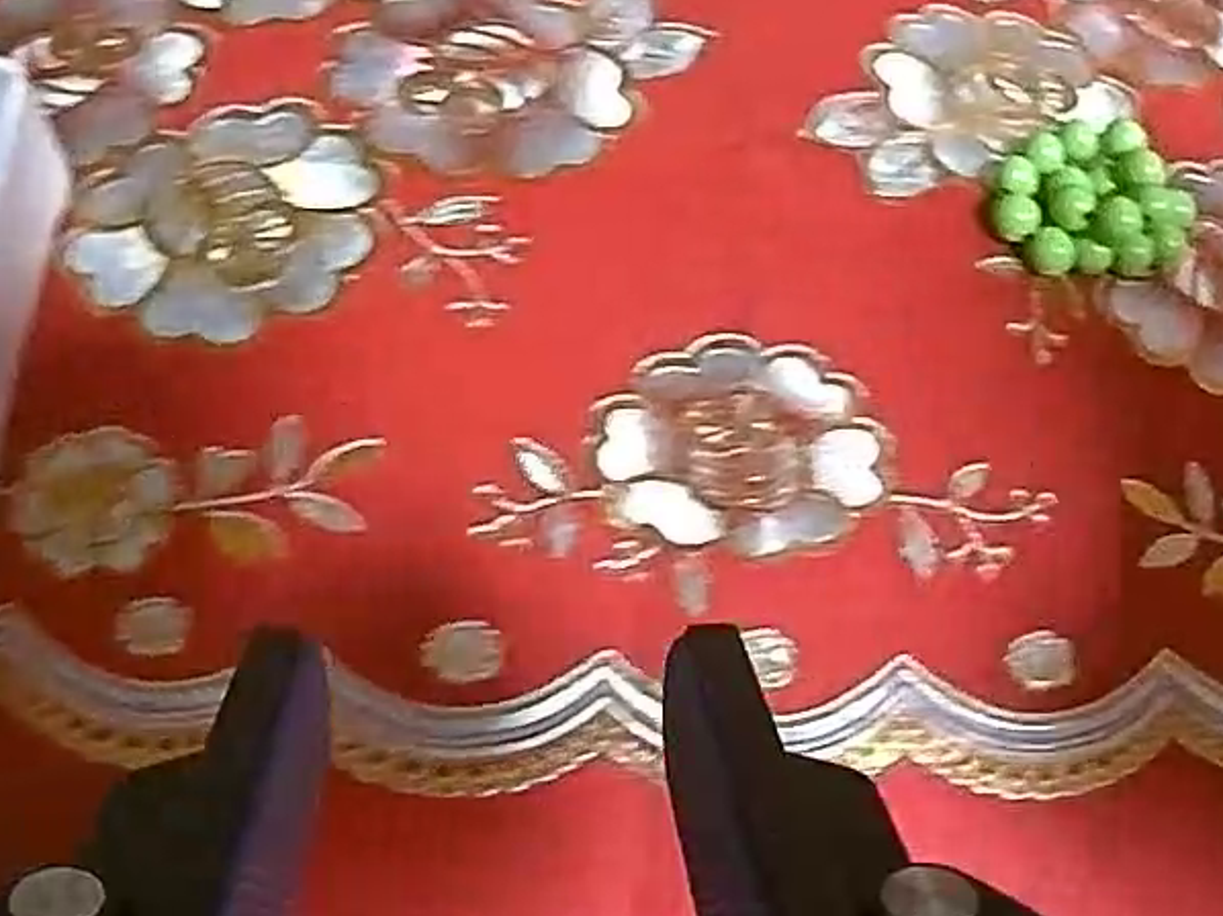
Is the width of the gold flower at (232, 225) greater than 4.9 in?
no

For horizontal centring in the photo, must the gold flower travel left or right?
right

